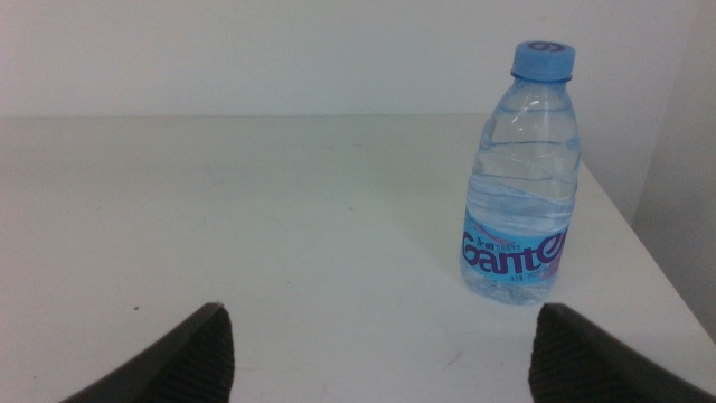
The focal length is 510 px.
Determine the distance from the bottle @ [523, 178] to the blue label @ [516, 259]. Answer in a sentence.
Measured in 3D, the distance from the bottle @ [523, 178] to the blue label @ [516, 259] is 54 mm.
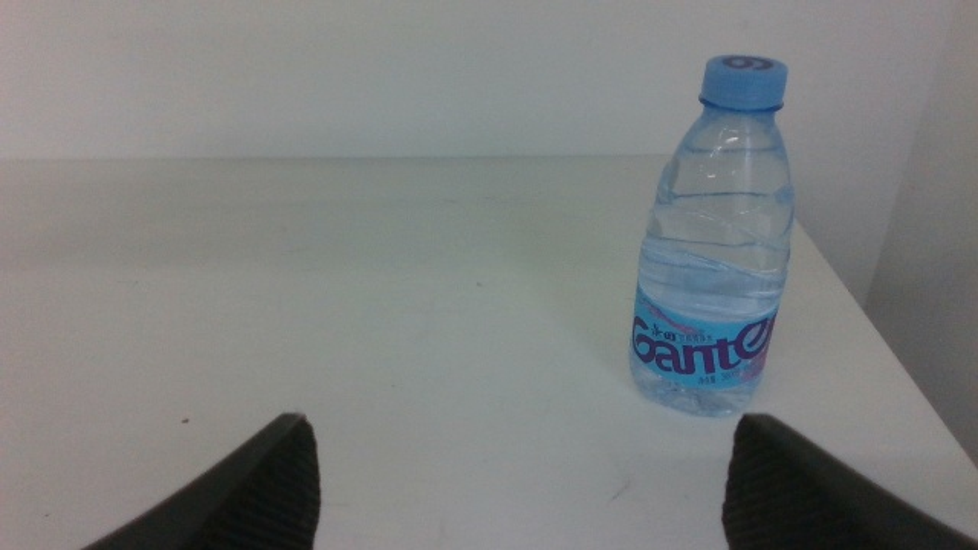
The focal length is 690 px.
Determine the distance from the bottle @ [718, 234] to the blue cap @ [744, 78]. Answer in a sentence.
Measured in 3D, the distance from the bottle @ [718, 234] to the blue cap @ [744, 78] is 64 mm.
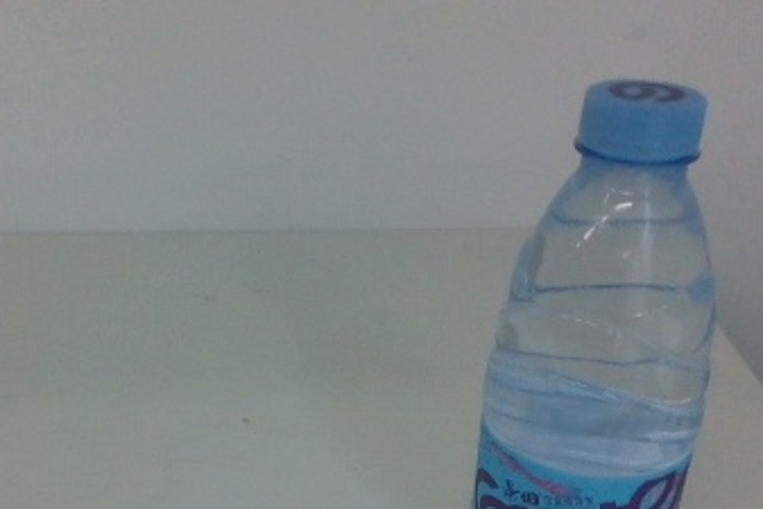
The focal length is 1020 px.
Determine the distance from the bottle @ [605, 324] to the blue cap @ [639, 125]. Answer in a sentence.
Measured in 3D, the distance from the bottle @ [605, 324] to the blue cap @ [639, 125] is 55 mm.
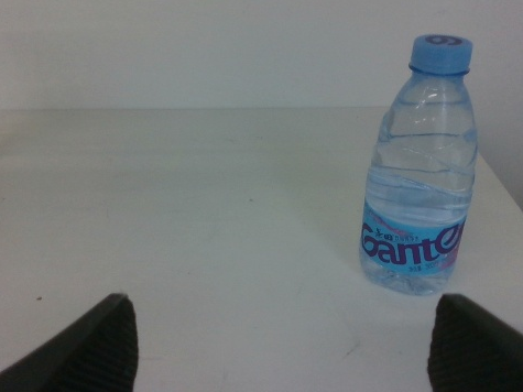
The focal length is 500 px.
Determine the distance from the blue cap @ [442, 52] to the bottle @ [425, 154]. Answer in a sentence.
Measured in 3D, the distance from the blue cap @ [442, 52] to the bottle @ [425, 154] is 58 mm.
